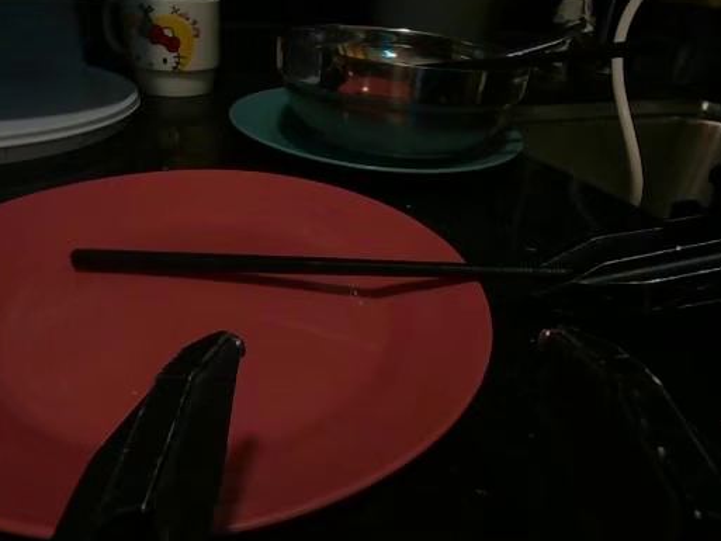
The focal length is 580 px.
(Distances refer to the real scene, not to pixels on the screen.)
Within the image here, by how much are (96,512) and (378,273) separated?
0.586 ft

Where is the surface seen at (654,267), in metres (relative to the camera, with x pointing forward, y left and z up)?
(0.207, -0.107, 0.001)

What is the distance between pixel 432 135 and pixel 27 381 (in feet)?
0.834

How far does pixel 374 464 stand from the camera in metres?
0.145

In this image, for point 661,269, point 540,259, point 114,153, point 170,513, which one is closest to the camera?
point 170,513

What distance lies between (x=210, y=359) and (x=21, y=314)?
15.2 cm

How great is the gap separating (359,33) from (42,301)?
1.028ft

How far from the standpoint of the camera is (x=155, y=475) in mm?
70

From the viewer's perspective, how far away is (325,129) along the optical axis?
0.360 meters

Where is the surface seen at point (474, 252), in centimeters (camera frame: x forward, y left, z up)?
(28.8, -5.8, 1.0)

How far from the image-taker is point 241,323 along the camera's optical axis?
218mm

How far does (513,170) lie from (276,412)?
283mm

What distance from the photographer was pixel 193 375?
0.087 m

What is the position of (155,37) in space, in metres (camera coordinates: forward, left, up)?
(0.462, 0.170, 0.194)

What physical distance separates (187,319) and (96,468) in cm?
14.8

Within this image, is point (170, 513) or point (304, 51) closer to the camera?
point (170, 513)

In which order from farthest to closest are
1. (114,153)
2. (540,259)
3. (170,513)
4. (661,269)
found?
(114,153) > (540,259) > (661,269) > (170,513)

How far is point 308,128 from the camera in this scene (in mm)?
381

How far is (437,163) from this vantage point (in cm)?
36.8

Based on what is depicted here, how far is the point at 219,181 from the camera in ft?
0.995

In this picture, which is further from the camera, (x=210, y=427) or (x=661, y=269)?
(x=661, y=269)

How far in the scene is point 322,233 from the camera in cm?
28.0

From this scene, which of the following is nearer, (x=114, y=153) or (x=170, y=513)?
(x=170, y=513)
